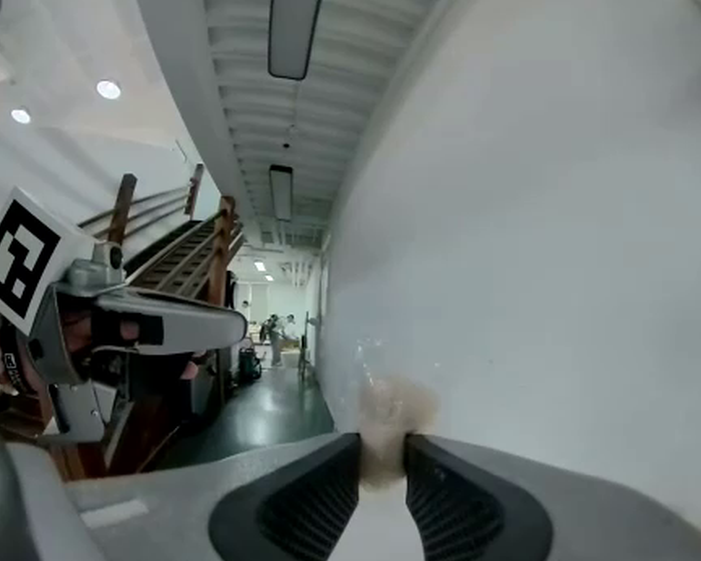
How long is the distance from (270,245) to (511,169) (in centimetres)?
436.7

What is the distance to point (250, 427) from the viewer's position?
6.757 ft

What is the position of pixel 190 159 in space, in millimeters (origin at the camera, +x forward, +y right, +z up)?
(4139, -3035, 2327)

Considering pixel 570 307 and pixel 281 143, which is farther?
pixel 281 143

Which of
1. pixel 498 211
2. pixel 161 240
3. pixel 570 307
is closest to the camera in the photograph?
pixel 570 307

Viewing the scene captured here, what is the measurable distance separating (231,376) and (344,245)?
7.718 feet

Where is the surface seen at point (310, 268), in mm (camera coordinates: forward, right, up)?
(4465, -721, 224)

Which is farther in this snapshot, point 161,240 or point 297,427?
point 161,240

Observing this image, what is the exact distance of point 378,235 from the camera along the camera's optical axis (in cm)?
121.2

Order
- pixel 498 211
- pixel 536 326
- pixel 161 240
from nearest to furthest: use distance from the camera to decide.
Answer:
pixel 536 326
pixel 498 211
pixel 161 240

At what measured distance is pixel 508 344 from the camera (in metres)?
0.376

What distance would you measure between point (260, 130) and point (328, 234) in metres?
1.596

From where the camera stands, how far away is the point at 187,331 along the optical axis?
145mm

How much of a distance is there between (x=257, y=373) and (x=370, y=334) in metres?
3.219

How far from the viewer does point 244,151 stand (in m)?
2.211

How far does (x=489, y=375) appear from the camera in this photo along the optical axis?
1.349ft

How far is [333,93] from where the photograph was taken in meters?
1.525

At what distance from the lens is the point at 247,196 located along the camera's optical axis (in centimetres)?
303.9

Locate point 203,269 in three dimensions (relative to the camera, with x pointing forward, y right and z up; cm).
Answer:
(223.9, -141.5, 12.7)

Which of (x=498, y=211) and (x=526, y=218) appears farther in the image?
(x=498, y=211)

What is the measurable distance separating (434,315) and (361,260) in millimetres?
912

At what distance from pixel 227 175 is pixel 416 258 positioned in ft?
7.744

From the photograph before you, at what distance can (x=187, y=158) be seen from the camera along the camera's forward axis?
403.4cm
